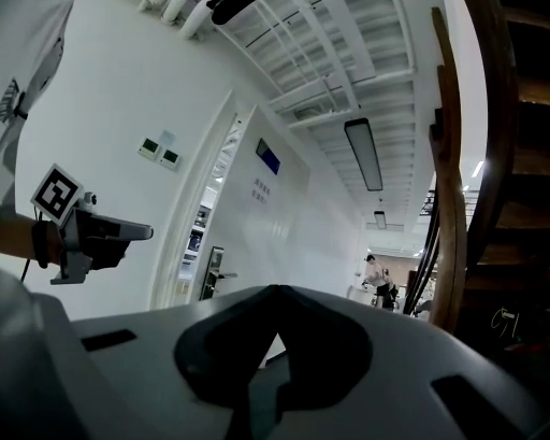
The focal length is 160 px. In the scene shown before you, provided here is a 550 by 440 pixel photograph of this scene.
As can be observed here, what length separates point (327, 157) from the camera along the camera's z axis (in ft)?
6.51

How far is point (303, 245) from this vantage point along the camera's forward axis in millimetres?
1634

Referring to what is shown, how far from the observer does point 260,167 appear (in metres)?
0.97

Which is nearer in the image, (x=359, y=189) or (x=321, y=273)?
(x=321, y=273)

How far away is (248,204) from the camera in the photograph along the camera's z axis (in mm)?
924

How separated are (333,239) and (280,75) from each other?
209.4 centimetres

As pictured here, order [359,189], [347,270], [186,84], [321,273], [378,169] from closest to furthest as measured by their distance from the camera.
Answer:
1. [186,84]
2. [378,169]
3. [321,273]
4. [359,189]
5. [347,270]

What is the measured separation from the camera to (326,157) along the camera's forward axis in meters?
1.95

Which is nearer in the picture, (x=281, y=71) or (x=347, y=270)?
(x=281, y=71)

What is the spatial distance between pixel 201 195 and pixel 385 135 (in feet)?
5.83

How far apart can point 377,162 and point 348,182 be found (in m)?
1.14

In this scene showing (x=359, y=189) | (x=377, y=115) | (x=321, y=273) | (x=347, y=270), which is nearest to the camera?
(x=377, y=115)

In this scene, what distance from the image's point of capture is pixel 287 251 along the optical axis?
138.0cm

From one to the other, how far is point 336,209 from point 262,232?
5.333 ft

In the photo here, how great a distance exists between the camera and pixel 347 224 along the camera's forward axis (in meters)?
2.75

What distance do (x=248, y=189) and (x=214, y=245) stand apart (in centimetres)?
36.5

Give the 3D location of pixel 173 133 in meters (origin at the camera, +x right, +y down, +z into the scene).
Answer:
(-0.523, -0.429, 0.679)

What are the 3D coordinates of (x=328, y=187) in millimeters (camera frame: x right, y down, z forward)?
(704, -424, 2026)

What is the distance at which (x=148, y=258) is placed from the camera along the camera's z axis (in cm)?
66.7

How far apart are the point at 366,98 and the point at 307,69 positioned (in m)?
0.56

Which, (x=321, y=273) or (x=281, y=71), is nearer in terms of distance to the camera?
(x=281, y=71)

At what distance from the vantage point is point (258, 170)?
37.77 inches

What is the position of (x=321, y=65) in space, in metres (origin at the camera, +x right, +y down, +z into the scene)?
(0.338, -1.140, 0.855)
